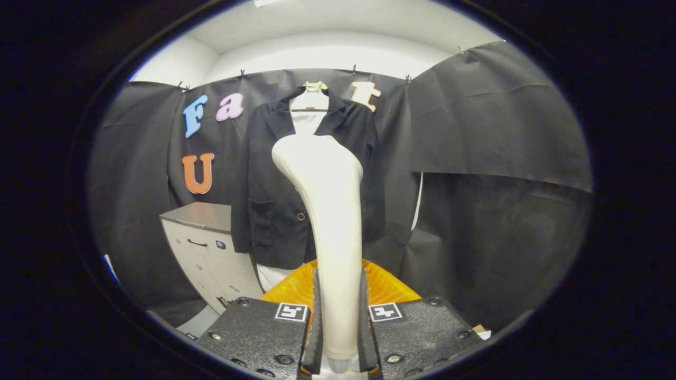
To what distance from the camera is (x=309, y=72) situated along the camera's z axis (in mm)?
828

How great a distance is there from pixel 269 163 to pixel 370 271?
0.442 meters

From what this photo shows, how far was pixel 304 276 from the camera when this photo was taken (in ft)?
0.354

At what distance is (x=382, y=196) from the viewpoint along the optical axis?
0.560 meters

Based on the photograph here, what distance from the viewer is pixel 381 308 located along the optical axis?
0.063 metres

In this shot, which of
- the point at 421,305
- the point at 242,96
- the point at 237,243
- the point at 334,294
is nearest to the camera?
the point at 421,305

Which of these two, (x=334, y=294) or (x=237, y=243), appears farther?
(x=237, y=243)

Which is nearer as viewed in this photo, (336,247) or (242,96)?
(336,247)

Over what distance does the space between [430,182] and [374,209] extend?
0.553 metres

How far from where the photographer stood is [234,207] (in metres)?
0.441

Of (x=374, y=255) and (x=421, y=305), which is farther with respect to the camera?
(x=374, y=255)

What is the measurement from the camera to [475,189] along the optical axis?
0.578 m

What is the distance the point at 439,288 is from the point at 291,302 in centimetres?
99.7

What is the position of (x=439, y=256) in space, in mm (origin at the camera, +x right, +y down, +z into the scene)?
(527, 405, 757)

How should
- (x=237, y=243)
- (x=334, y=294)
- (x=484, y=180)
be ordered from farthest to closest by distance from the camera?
(x=484, y=180) > (x=237, y=243) > (x=334, y=294)

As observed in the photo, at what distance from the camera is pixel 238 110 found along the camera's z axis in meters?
0.799

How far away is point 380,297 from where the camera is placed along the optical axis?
0.080m

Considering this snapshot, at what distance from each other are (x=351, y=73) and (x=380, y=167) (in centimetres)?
89.5

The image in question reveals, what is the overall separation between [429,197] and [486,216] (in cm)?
41.8

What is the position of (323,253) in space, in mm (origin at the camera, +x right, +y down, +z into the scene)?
(-13, 49, 111)

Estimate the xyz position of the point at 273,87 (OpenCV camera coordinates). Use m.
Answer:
(-0.444, -0.770, 0.813)

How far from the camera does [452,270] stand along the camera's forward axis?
25.27 inches

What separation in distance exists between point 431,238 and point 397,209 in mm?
290
